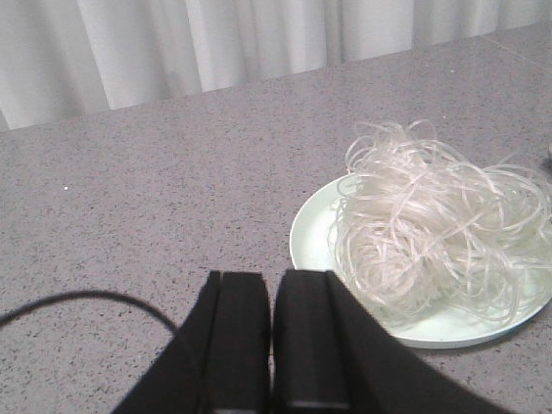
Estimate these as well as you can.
Can you tell me which is farther away, point (81, 406) or point (192, 41)?
Answer:
Point (192, 41)
Looking at this photo, what's the depth of point (397, 34), in millimetres? Roughly is fine.
Answer:
671 mm
Can you tell me whether point (251, 10) or point (332, 184) is closer to the camera?
Answer:
Point (332, 184)
